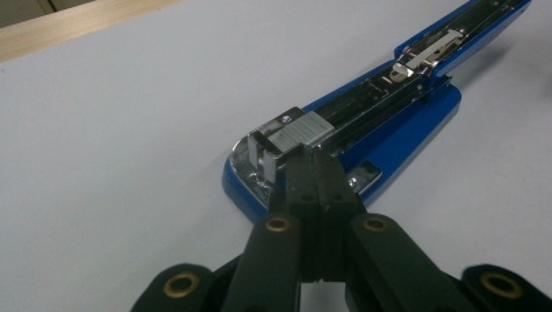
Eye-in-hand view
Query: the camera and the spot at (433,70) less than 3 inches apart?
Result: no
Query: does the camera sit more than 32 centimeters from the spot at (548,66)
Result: no
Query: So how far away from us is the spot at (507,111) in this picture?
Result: 16.8 centimeters
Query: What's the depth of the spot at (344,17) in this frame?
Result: 23.2 centimeters
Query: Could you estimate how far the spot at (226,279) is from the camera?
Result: 6.3 centimeters
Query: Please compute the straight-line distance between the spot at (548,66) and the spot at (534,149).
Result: 8.7 centimeters
